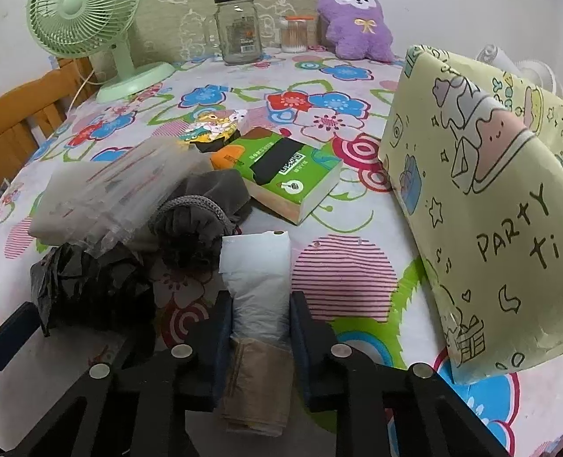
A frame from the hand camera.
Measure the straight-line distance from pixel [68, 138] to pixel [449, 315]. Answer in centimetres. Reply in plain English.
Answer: Around 48.9cm.
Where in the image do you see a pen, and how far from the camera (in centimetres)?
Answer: I don't see the pen anywhere in the frame.
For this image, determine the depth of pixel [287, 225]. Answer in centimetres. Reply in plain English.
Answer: Estimated at 16.4cm.
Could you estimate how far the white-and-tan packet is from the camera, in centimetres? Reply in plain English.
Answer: It's roughly 11.3cm from the lens.
